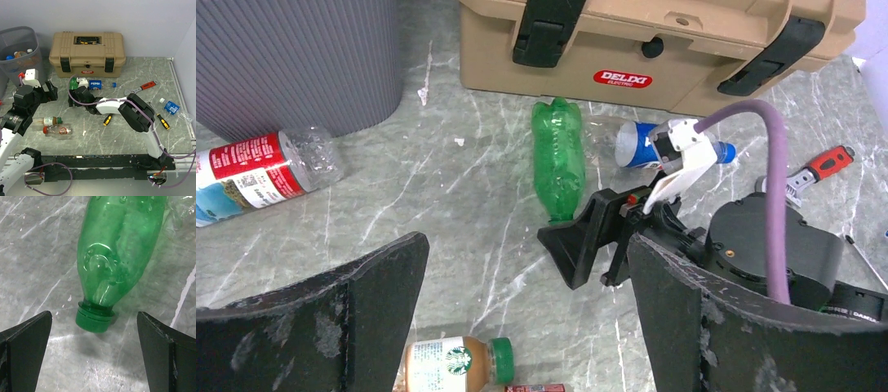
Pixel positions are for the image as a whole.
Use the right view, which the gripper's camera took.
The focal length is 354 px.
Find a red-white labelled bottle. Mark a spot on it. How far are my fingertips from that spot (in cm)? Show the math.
Where the fingertips would meet: pixel (526, 239), depth ≈ 14.9 cm
Red-white labelled bottle: pixel (256, 172), depth ≈ 30.7 cm
Ahead = object depth − fingertip depth = 30.7 − 14.9 = 15.8 cm
Right of the fingertips ≈ -24.5 cm
Down from the fingertips ≈ -4.1 cm
Distance = √(ahead² + right² + down²) = √(15.8² + (-24.5)² + (-4.1)²) = 29.4 cm
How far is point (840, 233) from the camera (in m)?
0.537
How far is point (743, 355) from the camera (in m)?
0.065
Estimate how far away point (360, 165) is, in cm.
39.3
